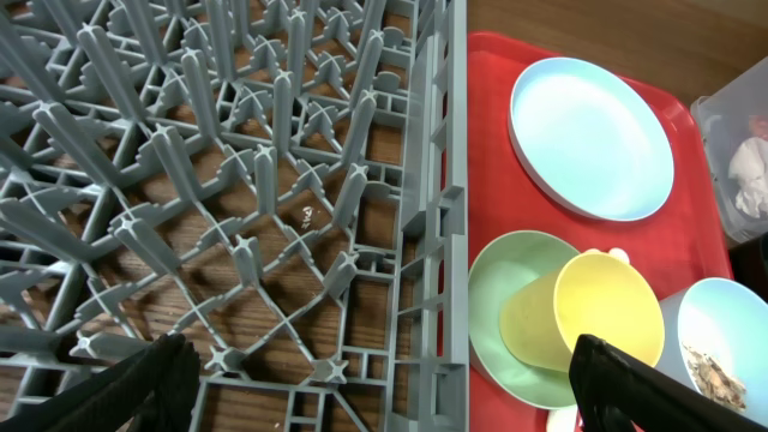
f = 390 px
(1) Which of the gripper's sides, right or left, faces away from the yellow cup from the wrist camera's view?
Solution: Left.
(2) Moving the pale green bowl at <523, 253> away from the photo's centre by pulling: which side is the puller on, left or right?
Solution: Right.
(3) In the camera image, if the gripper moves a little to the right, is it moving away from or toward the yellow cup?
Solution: Toward.
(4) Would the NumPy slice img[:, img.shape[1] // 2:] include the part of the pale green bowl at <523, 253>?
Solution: Yes.
